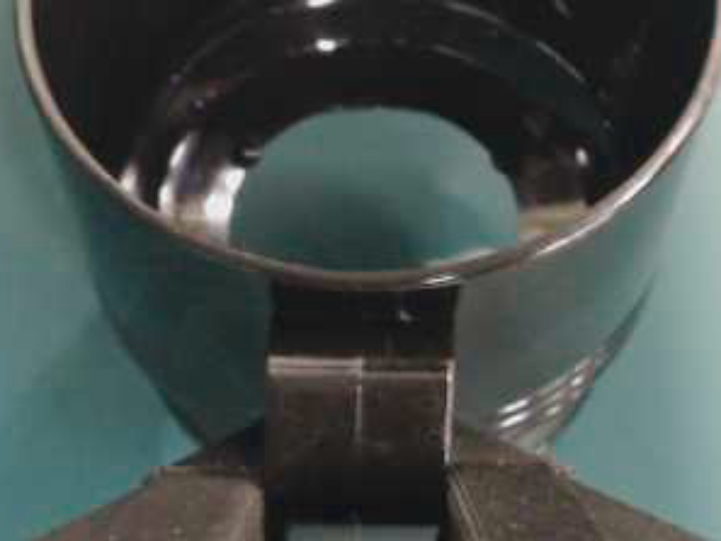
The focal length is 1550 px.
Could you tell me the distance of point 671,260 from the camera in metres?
0.225

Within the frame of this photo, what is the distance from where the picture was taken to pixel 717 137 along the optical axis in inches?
9.19

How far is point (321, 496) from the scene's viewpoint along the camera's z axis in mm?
130

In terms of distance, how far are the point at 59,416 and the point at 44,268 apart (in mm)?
23

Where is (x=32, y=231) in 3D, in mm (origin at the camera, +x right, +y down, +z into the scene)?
(-48, -6, 229)

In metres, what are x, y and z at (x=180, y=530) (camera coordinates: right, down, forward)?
(-0.013, 0.019, 0.113)

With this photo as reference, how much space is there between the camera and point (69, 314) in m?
0.223

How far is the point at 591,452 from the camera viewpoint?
213 millimetres

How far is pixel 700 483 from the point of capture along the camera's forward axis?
0.692 feet

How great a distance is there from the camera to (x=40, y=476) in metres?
0.213

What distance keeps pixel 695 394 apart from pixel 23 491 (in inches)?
3.73

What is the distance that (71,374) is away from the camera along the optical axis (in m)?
0.219

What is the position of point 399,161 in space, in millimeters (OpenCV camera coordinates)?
(5, -14, 205)

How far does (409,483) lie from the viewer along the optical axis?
13.0cm
